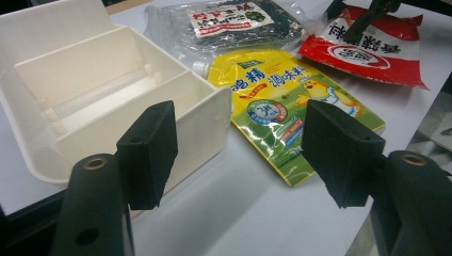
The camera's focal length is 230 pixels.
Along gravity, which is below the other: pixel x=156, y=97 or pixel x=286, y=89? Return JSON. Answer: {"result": "pixel x=286, y=89"}
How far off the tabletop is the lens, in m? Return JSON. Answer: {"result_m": 0.194}
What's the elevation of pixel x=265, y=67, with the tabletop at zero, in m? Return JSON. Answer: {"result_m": 0.020}
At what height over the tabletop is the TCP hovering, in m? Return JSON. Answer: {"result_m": 0.115}
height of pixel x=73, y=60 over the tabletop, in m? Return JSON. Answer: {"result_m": 0.047}
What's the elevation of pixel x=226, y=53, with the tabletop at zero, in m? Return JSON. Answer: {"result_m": 0.015}
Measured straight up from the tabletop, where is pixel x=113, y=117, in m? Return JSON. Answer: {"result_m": 0.056}
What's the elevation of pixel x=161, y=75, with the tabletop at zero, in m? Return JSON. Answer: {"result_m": 0.018}
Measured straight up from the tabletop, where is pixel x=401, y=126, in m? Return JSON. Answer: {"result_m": 0.000}
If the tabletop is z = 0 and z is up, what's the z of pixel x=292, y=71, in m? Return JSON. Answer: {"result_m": 0.018}
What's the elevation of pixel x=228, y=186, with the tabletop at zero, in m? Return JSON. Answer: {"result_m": 0.000}
